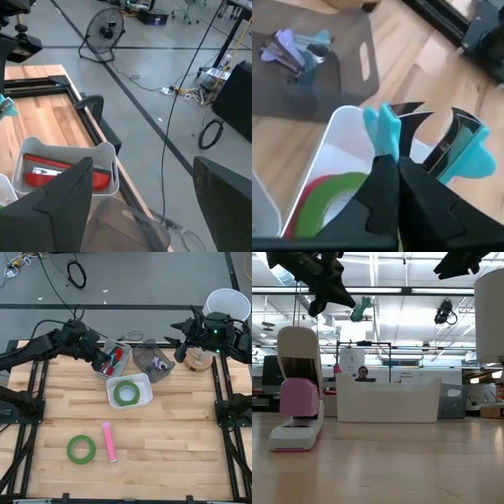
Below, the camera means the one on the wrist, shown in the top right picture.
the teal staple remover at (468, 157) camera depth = 13 cm.
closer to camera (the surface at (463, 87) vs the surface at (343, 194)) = The surface at (343, 194).
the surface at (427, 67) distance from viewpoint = 56 cm.
